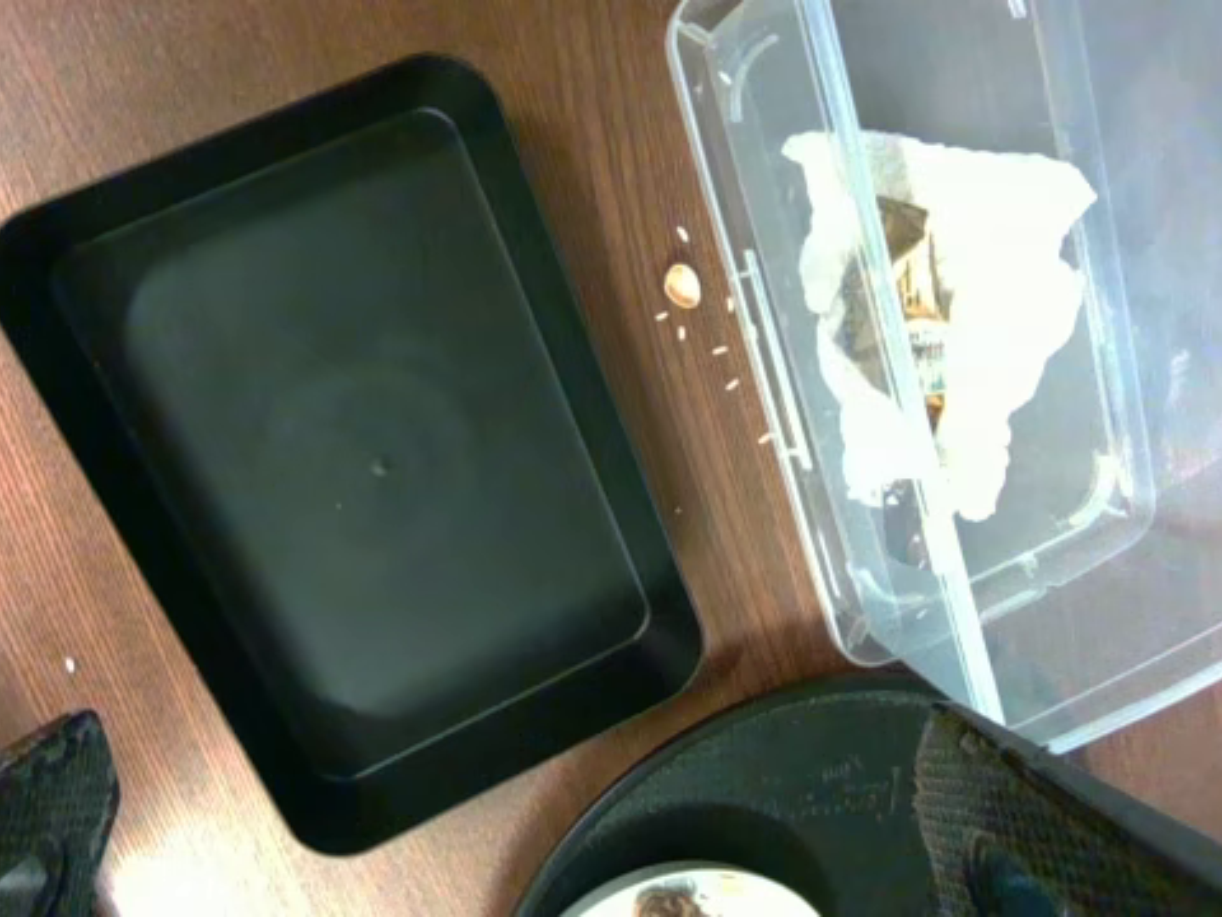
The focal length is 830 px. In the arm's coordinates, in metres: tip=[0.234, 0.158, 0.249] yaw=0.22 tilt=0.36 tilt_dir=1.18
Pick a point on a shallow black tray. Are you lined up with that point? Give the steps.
Shallow black tray: pixel (283, 306)
Spot straight below the gripper: (387, 444)
Gap right in the image ≈ -0.040 m
Gap up in the image ≈ 0.056 m
Image right, in the arm's axes = (cos(yaw), sin(yaw)) = (cos(0.22), sin(0.22)) = (0.976, 0.218)
Image up, in the arm's axes = (-sin(yaw), cos(yaw)) = (-0.218, 0.976)
Move = gap right × image right + gap up × image up = -0.040 × (0.976, 0.218) + 0.056 × (-0.218, 0.976) = (-0.051, 0.046) m
Goal = tip + move = (0.234, 0.158) + (-0.051, 0.046) = (0.183, 0.204) m
Distance to move = √((-0.051)² + 0.046²) = 0.069 m
Lined up (within 0.02 m)? 0.069 ≥ 0.02, so no
